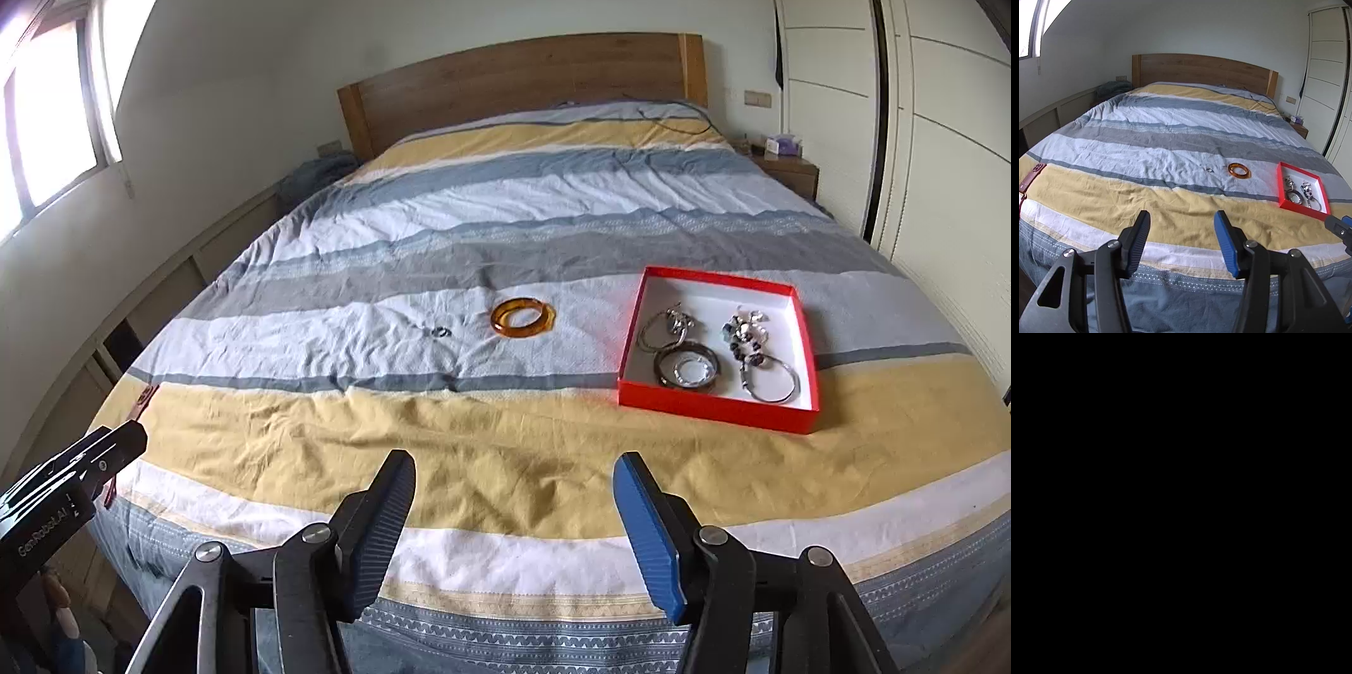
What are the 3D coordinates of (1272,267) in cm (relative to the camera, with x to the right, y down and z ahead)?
(4.6, 5.2, 6.0)

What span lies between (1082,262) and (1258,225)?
0.370 m

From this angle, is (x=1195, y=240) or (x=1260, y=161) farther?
(x=1260, y=161)

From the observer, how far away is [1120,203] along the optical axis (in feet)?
1.183

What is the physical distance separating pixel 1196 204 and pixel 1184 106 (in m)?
0.918

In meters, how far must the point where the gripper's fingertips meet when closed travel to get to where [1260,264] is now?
0.081

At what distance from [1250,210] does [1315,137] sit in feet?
5.994

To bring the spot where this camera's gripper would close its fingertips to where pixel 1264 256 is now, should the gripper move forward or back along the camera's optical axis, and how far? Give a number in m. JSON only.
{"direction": "back", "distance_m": 0.066}

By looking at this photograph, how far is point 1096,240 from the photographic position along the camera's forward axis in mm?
267

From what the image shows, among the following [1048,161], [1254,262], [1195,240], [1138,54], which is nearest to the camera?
[1254,262]

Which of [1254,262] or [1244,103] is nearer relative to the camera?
[1254,262]

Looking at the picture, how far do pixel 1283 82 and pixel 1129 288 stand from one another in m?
2.418

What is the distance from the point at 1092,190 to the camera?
37.8 cm

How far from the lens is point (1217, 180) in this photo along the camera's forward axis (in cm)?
46.6

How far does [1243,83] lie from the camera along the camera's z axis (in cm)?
166.0

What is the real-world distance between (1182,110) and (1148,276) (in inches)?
39.70

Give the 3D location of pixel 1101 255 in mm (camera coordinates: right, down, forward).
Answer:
(-42, 44, 61)

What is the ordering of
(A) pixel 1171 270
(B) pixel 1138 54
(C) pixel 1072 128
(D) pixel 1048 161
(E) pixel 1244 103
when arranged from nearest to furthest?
(A) pixel 1171 270 < (D) pixel 1048 161 < (C) pixel 1072 128 < (E) pixel 1244 103 < (B) pixel 1138 54

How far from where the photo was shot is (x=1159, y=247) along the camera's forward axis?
28.1 centimetres

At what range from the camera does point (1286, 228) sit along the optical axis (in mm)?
332

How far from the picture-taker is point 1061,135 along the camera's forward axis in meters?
0.601

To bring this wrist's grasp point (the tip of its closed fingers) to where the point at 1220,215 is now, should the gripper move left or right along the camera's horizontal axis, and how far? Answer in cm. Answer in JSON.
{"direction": "right", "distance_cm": 2.8}

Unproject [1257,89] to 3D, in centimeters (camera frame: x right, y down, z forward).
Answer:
(91.3, -98.5, 167.2)

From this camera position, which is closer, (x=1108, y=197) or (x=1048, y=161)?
(x=1108, y=197)

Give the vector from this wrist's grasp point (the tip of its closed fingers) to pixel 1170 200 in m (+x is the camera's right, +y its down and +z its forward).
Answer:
(-0.036, 0.047, 0.260)

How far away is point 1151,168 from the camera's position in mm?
485

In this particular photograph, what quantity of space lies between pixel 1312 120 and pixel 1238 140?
164.6cm
